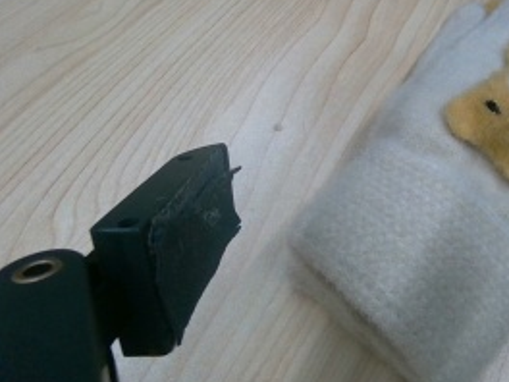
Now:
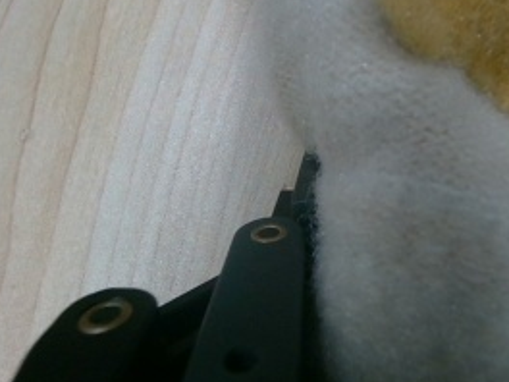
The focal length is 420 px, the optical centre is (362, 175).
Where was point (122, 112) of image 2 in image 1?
[337, 132]
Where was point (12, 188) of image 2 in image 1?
[262, 154]
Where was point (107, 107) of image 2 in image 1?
[328, 126]
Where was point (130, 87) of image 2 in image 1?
[344, 119]
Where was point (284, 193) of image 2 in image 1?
hidden
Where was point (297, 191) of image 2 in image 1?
hidden
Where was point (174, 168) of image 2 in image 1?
hidden
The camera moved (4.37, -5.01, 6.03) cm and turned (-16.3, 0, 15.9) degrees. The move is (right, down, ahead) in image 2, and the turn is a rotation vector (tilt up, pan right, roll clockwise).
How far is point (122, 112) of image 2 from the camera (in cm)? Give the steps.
Match in image 1: (337, 132)
Lens distortion: small
Without the rotation = (337, 132) rotated by (16.3, 0, -15.9) degrees = (306, 15)
Disparity in x = 306 - 122 = 184 px
Pixels from centre = 306 - 362 = -56 px
Depth = (focal length * move right - pixels from centre * move ahead) / disparity = (420 * 4.37 - (-56) * 6.03) / 184 = (1835.4 - (-337.68)) / 184 = 2173.08 / 184 = 11.8 cm
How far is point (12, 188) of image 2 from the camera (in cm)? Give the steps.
Match in image 1: (262, 154)
Lens distortion: small
Without the rotation = (262, 154) rotated by (16.3, 0, -15.9) degrees = (238, 61)
Disparity in x = 238 - 12 = 226 px
Pixels from centre = 238 - 362 = -124 px
Depth = (focal length * move right - pixels from centre * move ahead) / disparity = (420 * 4.37 - (-124) * 6.03) / 226 = (1835.4 - (-747.72)) / 226 = 2583.12 / 226 = 11.4 cm
